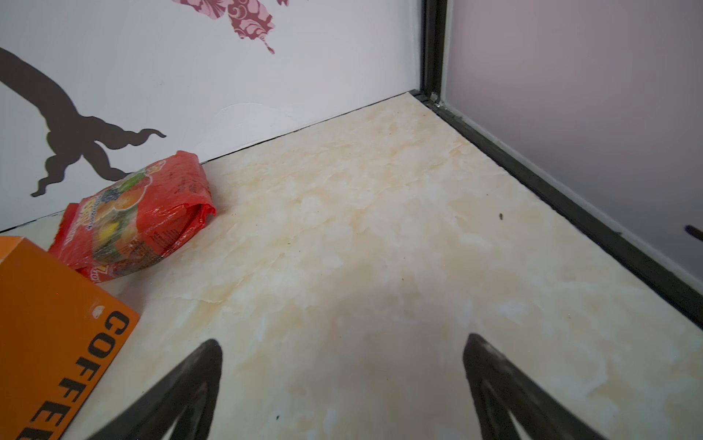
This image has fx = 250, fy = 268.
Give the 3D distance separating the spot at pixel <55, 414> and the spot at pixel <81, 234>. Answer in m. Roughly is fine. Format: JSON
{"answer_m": 0.17}
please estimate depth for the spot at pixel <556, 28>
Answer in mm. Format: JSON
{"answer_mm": 242}
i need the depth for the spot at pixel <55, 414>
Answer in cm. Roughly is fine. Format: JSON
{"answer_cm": 18}
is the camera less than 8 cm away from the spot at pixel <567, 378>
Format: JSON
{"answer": false}
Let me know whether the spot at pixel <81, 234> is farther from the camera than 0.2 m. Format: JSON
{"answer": true}
